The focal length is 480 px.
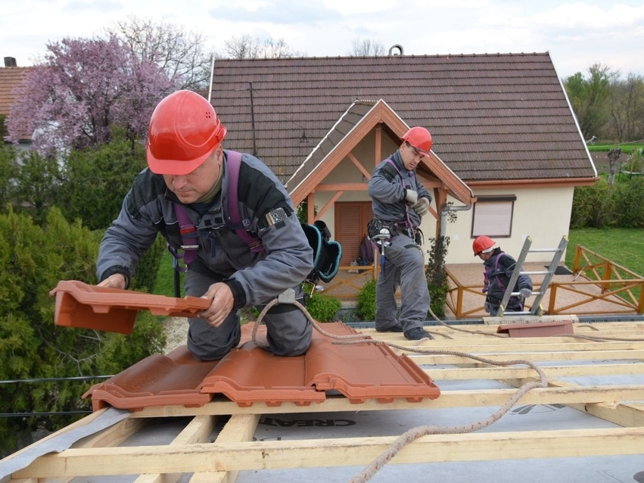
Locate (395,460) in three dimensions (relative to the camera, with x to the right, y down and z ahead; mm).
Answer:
(253, 758, 1680)

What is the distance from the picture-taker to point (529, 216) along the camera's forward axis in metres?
13.7

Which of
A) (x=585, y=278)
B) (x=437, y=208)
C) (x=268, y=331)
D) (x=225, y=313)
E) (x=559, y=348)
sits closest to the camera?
(x=225, y=313)

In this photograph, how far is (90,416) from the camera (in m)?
2.04

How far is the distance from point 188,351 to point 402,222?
2.79m

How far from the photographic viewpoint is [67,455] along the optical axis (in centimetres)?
161

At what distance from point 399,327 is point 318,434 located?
3736mm

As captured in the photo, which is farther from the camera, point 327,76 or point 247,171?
point 327,76

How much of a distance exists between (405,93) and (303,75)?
119 inches

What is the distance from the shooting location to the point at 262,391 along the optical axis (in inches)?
83.2

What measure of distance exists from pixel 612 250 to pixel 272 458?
18295 mm

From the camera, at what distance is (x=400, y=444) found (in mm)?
1646

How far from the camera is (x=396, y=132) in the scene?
9562 millimetres

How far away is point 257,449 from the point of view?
1636 mm

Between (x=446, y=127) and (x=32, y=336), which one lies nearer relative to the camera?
(x=32, y=336)

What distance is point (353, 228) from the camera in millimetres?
12837

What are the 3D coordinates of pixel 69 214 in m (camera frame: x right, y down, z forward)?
(-5.80, -0.62, 10.95)

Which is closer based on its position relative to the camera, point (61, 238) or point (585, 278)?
point (61, 238)

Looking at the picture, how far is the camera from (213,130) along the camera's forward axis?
2.35 meters

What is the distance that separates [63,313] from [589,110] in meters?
45.6

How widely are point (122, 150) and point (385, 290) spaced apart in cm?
921

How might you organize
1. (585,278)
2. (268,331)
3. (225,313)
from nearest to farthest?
(225,313)
(268,331)
(585,278)

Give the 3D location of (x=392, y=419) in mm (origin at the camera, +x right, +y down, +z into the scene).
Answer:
(344, 869, 2378)
